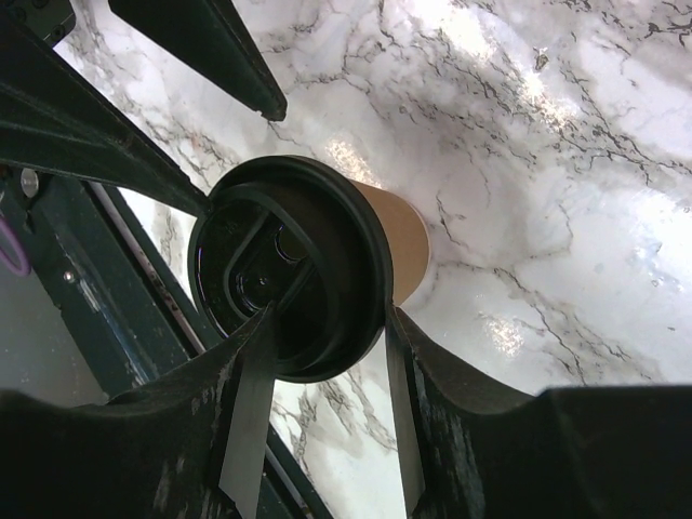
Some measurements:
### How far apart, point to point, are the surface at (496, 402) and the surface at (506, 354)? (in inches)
roughly 6.6in

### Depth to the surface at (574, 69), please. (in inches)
roughly 7.5in

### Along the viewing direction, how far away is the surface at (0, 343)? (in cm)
roughly 49.6cm

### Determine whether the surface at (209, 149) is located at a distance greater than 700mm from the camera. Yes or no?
no

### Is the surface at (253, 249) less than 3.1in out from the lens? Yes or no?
no

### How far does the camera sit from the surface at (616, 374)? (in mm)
roughly 199mm

